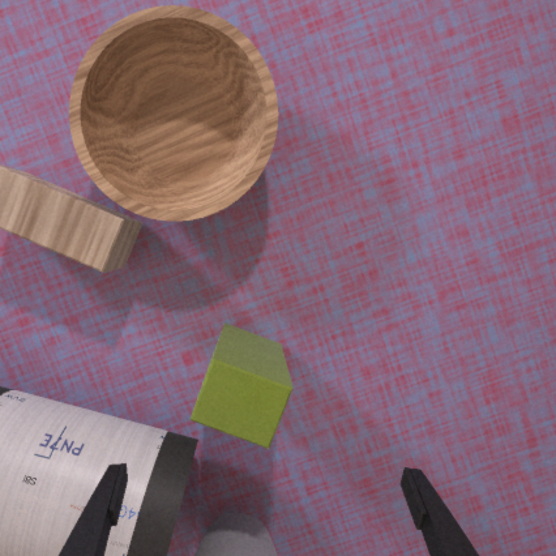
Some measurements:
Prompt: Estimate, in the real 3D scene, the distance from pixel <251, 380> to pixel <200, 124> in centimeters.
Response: About 12.8 cm

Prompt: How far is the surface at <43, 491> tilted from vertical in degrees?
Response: About 64°

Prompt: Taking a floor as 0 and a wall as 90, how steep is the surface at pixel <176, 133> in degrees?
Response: About 0°

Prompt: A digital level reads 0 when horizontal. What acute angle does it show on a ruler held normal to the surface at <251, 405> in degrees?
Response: About 90°

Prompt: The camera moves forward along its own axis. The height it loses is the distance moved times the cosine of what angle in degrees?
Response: About 5°

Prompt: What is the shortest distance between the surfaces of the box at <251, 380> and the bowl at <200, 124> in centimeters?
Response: About 5.2 cm

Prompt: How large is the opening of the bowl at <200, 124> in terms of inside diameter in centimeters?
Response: About 7.7 cm

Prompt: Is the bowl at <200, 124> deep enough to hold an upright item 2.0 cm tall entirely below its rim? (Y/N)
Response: Y

